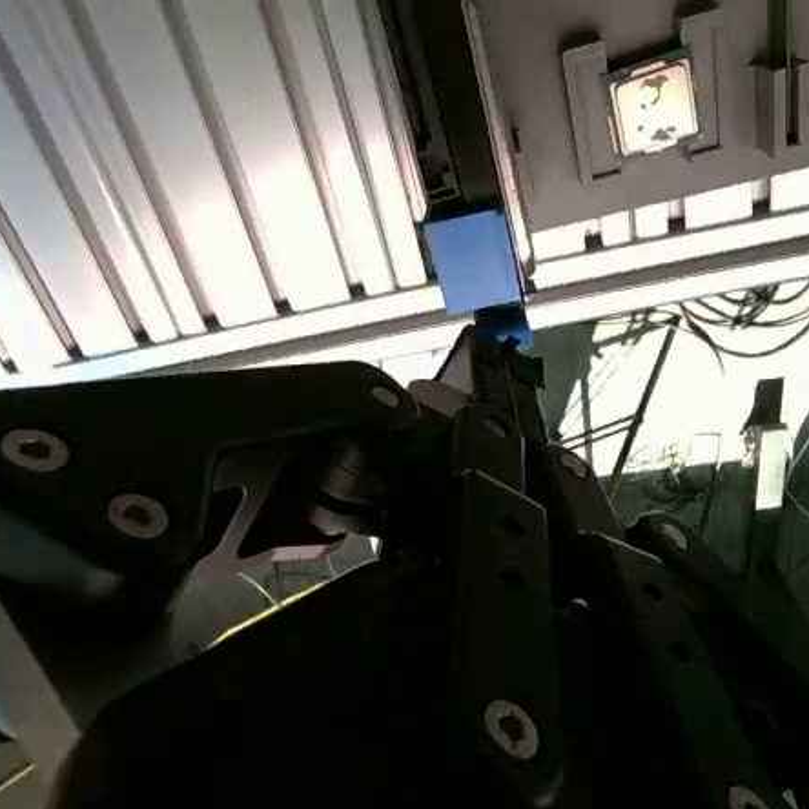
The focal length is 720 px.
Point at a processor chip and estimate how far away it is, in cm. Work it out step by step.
Position in the image: (651, 95)
Endpoints: (648, 64), (658, 151)
Span in pixels = √((658 - 648)² + (151 - 64)²) = 88 px
Real span ≈ 3.4 cm
Depth = focal length · real span / span in pixels = 720 · 3.4 / 88 = 27.8 cm
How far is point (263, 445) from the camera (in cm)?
9.3
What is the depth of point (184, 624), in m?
0.08
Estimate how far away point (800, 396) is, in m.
1.36
